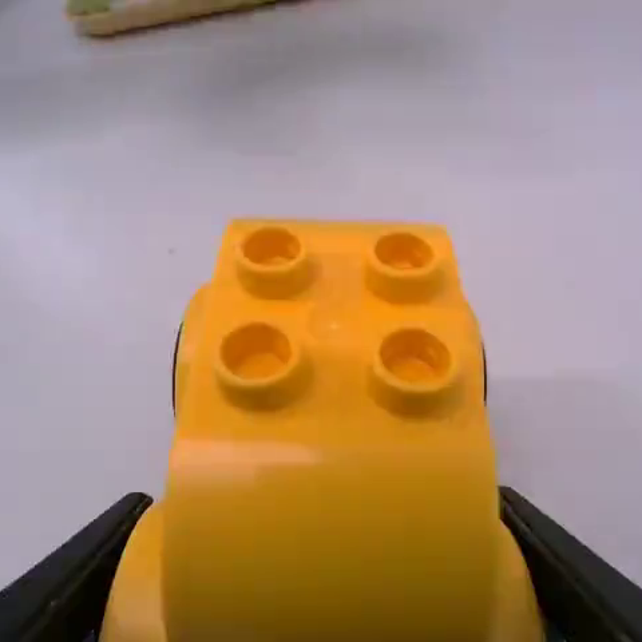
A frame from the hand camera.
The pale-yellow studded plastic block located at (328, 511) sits 5 centimetres from the gripper's fingertips.
